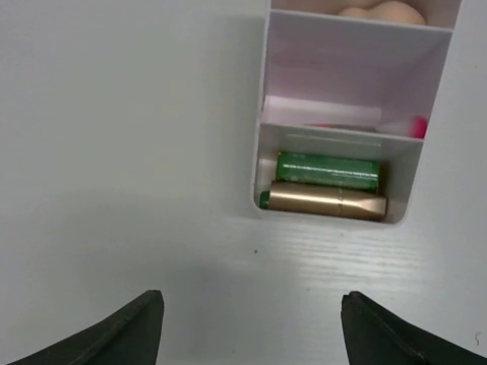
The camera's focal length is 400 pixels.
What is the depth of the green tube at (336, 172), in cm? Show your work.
True size ≈ 6.9 cm
Edges: (277, 165), (378, 177)
Apparent size = √((378 − 277)² + (177 − 165)²) = 102 px
Depth = focal length × true size / apparent size = 400 × 6.9 / 102 = 27.1 cm
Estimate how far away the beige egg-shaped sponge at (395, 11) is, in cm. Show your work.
True size ≈ 3.0 cm
Edges: (370, 9), (420, 14)
Apparent size = √((420 − 370)² + (14 − 9)²) = 50 px
Depth = focal length × true size / apparent size = 400 × 3.0 / 50 = 24.0 cm
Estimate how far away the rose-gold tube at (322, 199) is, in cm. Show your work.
True size ≈ 7.8 cm
Edges: (268, 194), (386, 207)
Apparent size = √((386 − 268)² + (207 − 194)²) = 119 px
Depth = focal length × true size / apparent size = 400 × 7.8 / 119 = 26.2 cm
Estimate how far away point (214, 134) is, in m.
0.311
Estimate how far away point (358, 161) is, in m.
0.269
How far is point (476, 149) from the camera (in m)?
0.311
